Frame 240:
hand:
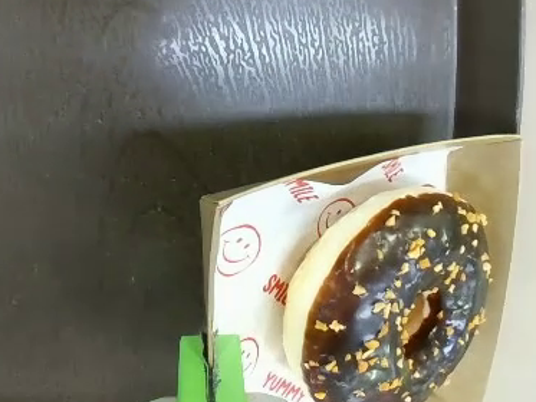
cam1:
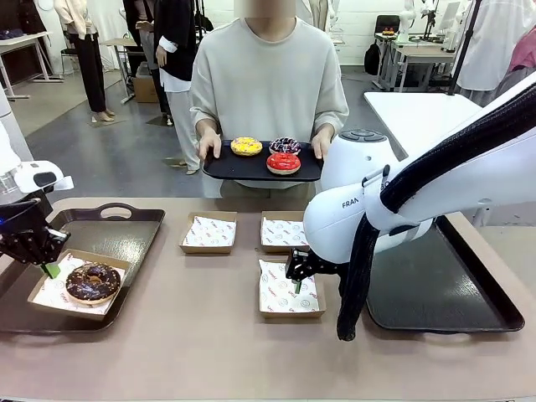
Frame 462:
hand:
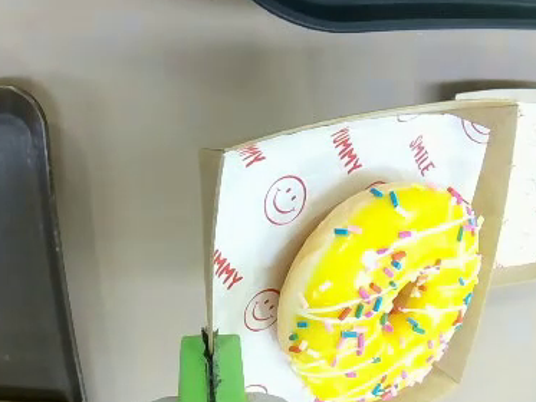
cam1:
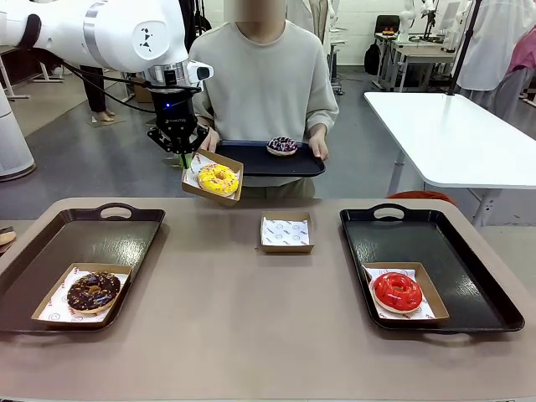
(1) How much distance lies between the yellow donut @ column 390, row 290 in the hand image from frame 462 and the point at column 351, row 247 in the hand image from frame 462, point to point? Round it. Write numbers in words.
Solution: One inch
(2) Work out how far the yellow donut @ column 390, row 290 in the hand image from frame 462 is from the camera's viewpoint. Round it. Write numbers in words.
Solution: Seven inches
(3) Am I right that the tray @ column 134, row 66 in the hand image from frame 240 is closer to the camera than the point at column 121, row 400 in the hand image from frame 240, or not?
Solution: Yes
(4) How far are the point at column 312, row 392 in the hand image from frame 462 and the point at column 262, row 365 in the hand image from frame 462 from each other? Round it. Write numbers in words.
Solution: One inch
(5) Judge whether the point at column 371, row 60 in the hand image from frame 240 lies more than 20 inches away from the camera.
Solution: No
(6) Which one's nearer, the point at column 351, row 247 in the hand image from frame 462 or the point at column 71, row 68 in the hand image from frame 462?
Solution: The point at column 351, row 247 in the hand image from frame 462
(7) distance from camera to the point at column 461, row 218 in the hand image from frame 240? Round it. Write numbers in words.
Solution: Seven inches
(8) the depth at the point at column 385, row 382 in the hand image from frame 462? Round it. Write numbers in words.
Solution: Eight inches
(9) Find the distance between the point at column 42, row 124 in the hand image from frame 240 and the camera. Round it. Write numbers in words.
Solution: Seven inches
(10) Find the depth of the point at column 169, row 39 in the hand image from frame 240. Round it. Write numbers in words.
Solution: Seven inches
